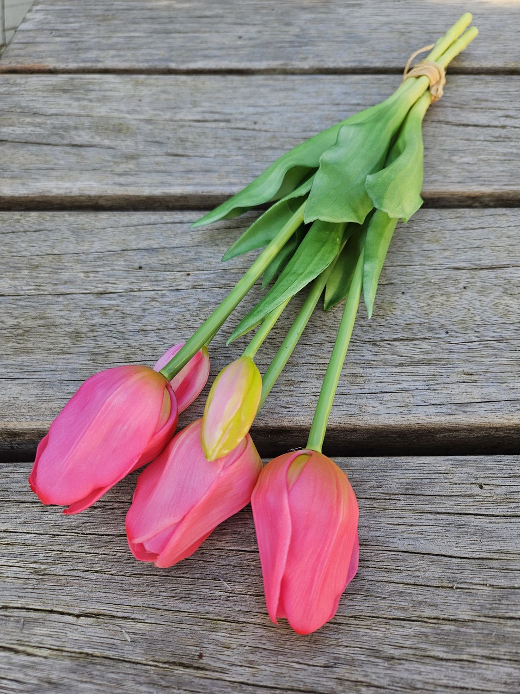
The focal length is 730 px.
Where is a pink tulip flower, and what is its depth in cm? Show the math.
Pixel: (305, 536)
Endpoints: (303, 450), (308, 632)
Apparent span = sqrt((308 - 303)**2 + (632 - 450)**2) = 182 px
Actual span ~ 7.6 cm
Depth = focal length * actual span / apparent span = 730 * 7.6 / 182 = 30.5 cm
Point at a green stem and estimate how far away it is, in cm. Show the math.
Pixel: (335, 361)
Endpoints: (312, 449), (362, 251)
Apparent span = sqrt((362 - 312)**2 + (449 - 251)**2) = 204 px
Actual span ~ 10.0 cm
Depth = focal length * actual span / apparent span = 730 * 10.0 / 204 = 35.8 cm
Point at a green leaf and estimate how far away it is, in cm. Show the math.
Pixel: (283, 173)
Endpoints: (191, 227), (394, 95)
Apparent span = sqrt((394 - 191)**2 + (227 - 95)**2) = 242 px
Actual span ~ 15.7 cm
Depth = focal length * actual span / apparent span = 730 * 15.7 / 242 = 47.4 cm
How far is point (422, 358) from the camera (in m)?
0.43
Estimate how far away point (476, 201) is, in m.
0.53
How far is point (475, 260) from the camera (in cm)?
47.8
